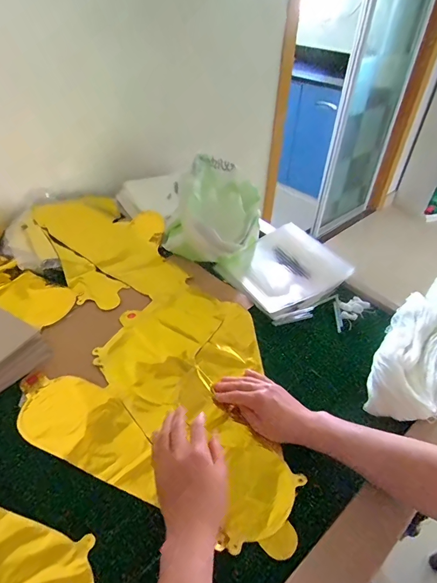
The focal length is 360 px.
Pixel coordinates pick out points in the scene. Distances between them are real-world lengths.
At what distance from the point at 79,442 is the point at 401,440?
410mm

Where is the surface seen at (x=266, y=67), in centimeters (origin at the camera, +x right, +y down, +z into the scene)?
(18.5, -86.5, 138.6)

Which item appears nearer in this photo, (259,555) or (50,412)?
(259,555)

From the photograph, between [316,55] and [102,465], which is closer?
[102,465]

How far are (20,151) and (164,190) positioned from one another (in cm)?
36.6

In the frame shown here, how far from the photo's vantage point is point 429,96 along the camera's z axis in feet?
6.207

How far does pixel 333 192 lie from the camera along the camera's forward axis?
233.7cm

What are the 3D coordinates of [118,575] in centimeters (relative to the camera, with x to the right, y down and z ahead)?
(-10.6, 30.3, 38.2)

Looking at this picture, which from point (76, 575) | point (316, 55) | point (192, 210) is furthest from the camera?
point (316, 55)

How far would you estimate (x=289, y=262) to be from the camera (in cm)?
78.9

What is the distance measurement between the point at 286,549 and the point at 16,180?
937mm

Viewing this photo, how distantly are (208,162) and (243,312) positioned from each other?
0.377 meters

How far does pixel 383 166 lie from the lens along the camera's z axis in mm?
2205

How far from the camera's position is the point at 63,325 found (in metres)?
0.630

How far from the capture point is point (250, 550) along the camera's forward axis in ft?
1.311

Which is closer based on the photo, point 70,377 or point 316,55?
point 70,377

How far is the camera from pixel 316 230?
2.474 m

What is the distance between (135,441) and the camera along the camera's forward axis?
49.2 cm

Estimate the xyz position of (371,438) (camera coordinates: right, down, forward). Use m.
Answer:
(0.190, 0.182, 0.445)

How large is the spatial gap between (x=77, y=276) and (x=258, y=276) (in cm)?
38.0

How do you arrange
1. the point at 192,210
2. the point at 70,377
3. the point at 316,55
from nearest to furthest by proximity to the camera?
the point at 70,377 → the point at 192,210 → the point at 316,55

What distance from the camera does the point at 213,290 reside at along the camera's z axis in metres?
0.719

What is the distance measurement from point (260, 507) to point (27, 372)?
391 millimetres
